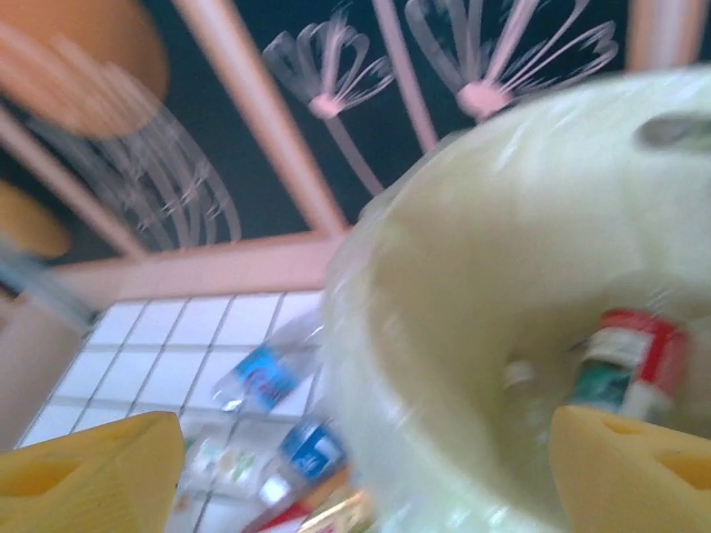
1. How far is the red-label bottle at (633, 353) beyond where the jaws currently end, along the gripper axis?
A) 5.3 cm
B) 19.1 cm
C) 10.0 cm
B
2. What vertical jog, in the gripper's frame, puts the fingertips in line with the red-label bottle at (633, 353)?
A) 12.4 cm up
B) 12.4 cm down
B
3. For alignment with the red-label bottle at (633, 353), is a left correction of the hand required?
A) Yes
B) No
B
